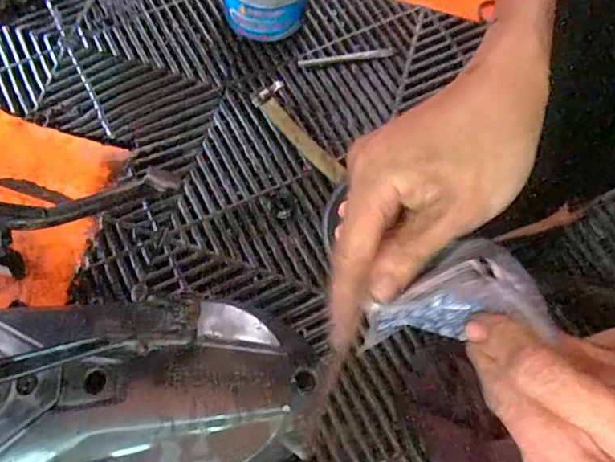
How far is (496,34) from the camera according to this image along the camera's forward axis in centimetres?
29.2

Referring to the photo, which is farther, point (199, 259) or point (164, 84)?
point (164, 84)

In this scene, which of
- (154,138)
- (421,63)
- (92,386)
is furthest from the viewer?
(421,63)

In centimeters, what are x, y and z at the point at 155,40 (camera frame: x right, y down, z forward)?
(-18.4, -23.1, 60.3)

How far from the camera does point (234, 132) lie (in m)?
0.58

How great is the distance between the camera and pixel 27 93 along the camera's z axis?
58.0cm

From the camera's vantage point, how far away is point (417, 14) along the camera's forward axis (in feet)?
2.20

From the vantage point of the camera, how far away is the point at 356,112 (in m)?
0.61

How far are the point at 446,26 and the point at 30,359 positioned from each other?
0.60 m

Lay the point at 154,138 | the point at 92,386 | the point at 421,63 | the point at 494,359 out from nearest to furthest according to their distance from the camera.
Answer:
the point at 494,359 < the point at 92,386 < the point at 154,138 < the point at 421,63

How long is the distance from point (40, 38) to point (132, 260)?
1.008ft

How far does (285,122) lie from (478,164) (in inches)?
14.14

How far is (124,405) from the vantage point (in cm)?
39.5

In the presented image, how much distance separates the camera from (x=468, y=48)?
2.164 feet

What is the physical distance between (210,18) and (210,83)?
0.10m

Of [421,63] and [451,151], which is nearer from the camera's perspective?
[451,151]

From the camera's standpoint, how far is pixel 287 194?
0.56 m

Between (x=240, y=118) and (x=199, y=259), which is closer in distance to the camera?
(x=199, y=259)

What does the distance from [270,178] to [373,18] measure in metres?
0.26

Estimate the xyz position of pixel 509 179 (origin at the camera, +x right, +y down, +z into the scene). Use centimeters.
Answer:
(9.6, -2.5, 26.3)

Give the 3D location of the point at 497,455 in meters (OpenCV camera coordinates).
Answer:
(0.141, 0.169, 0.421)

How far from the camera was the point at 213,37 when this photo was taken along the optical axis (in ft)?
2.06

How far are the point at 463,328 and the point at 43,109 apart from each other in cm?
52.2
